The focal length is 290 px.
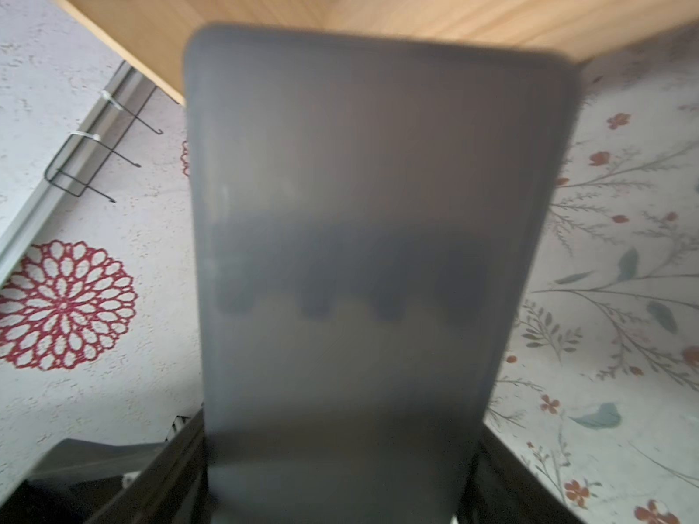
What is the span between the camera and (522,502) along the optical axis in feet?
0.211

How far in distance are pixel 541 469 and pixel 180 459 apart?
25.2 cm

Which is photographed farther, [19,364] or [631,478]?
[19,364]

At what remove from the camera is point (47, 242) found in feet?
1.481

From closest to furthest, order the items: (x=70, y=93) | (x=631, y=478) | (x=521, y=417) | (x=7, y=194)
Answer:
1. (x=631, y=478)
2. (x=521, y=417)
3. (x=7, y=194)
4. (x=70, y=93)

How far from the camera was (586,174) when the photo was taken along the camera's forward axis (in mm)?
288

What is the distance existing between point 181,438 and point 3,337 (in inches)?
24.36

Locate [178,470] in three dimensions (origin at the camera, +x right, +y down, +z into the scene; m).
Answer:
(-0.041, 0.046, 0.068)

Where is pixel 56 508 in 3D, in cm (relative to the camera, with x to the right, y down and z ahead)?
(-15.3, 12.0, 14.6)

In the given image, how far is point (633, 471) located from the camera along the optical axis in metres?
0.195

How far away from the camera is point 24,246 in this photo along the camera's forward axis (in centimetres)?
41.4

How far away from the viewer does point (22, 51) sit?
40.7 centimetres

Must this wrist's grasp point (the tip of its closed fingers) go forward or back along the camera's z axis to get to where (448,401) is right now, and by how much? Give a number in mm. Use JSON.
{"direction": "back", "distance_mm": 26}

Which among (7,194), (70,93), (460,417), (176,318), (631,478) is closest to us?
(460,417)

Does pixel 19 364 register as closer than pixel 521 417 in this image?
No

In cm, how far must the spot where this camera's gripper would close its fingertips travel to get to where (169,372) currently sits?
64.6

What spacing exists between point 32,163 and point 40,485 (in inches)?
20.17

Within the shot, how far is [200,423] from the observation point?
0.081 m

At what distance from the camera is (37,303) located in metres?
0.453

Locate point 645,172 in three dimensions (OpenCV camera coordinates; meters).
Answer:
(0.247, -0.070, 0.259)

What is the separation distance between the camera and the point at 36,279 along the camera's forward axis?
45.0 centimetres

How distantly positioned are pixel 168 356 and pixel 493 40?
0.695 meters

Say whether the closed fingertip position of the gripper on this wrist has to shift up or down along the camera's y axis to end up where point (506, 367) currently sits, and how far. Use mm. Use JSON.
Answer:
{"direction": "down", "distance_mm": 36}

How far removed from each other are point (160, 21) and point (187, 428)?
264 millimetres

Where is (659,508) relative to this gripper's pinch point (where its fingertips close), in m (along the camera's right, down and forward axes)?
(0.184, 0.084, 0.087)

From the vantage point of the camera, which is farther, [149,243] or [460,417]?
[149,243]

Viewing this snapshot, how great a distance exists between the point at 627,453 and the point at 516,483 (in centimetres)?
20.3
